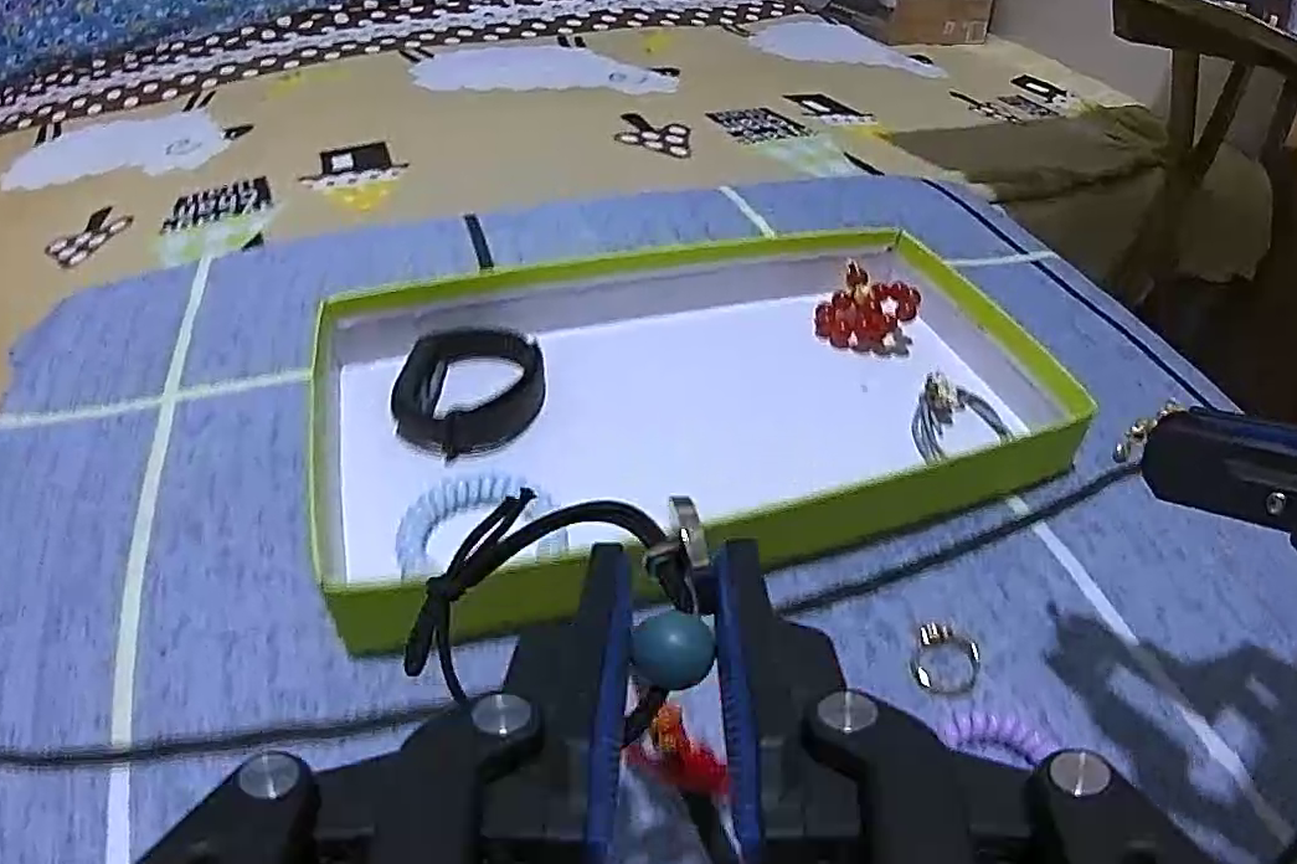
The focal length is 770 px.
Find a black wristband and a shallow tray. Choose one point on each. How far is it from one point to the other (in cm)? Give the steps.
Black wristband: at (475, 430), depth ≈ 26.4 cm
Shallow tray: at (695, 379), depth ≈ 31.3 cm
Difference across the image ≈ 8.1 cm
Depth difference = 31.3 - 26.4 = 4.9 cm
Total distance = √(difference across the image² + depth difference²) = √(8.1² + 4.9²) = 9.5 cm
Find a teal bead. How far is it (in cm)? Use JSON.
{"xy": [675, 642], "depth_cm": 11.0}
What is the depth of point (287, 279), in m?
0.36
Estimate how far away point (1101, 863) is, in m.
0.05
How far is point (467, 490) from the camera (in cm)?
25.0
